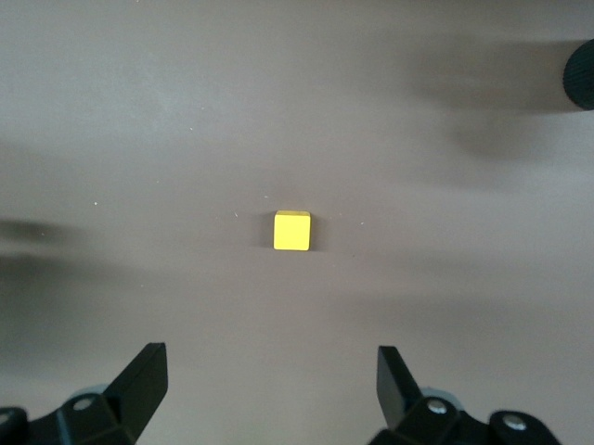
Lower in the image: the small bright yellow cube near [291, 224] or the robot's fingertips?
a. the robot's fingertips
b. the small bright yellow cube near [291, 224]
a
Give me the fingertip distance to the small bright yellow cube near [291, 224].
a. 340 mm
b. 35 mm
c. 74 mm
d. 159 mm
a
